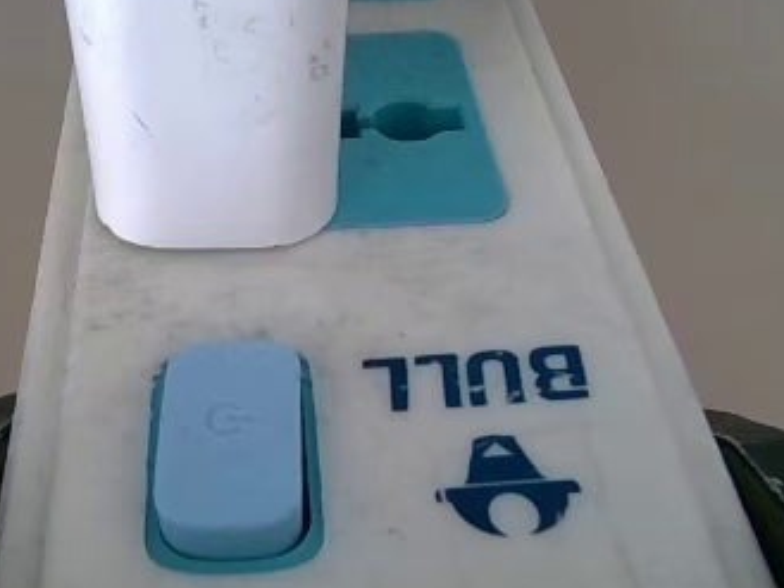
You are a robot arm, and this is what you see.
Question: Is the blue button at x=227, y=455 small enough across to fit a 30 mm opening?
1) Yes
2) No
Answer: 1) Yes

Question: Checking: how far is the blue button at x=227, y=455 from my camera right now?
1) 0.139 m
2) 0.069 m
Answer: 2) 0.069 m

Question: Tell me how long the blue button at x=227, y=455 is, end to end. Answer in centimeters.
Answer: 1.7 cm

